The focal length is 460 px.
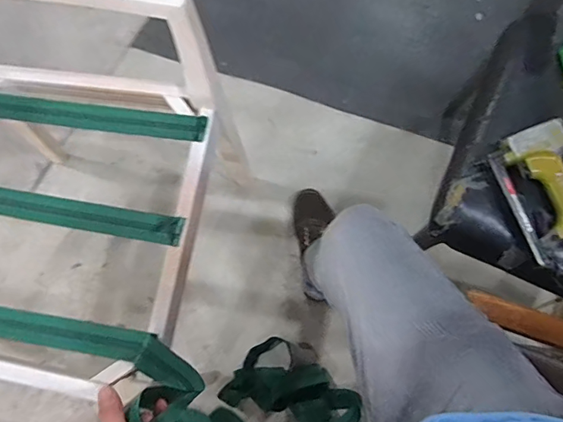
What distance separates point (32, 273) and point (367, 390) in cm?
94.1

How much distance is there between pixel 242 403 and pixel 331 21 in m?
1.052

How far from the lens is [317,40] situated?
1.368m

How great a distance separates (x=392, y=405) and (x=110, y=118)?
64.1cm

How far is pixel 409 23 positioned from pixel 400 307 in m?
1.028

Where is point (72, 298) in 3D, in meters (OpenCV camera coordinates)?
(-0.515, 0.217, 1.136)

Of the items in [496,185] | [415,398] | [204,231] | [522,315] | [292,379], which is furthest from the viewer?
[204,231]

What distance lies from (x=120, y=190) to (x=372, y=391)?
89.3 cm

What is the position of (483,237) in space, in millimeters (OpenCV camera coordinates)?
(307, 40, 684)

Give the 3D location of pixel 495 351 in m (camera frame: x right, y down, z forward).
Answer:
(0.233, 0.153, 0.482)

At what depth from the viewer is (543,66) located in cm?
75.3

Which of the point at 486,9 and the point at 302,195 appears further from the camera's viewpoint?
the point at 486,9

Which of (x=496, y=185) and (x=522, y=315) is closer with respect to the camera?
(x=522, y=315)

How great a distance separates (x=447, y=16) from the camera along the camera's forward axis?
1.311 m

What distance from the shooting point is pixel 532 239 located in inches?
25.12

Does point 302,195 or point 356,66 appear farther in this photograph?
point 356,66

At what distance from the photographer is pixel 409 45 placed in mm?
1296

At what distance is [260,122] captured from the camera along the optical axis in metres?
1.198

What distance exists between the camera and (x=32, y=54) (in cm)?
142.6

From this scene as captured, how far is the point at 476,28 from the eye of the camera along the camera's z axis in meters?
1.297

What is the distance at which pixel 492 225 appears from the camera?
0.672 m

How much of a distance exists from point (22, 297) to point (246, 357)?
1.898 ft

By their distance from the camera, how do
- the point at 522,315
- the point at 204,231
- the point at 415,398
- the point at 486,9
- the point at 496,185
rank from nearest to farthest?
the point at 415,398 < the point at 522,315 < the point at 496,185 < the point at 204,231 < the point at 486,9
